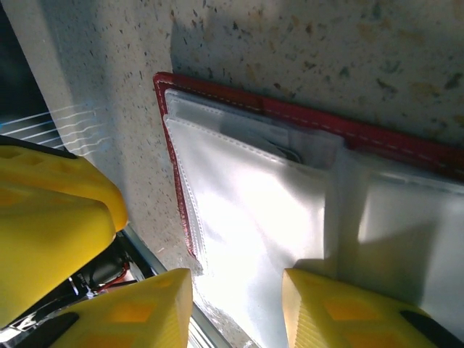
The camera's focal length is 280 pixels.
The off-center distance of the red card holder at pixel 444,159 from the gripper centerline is 3.6cm right.
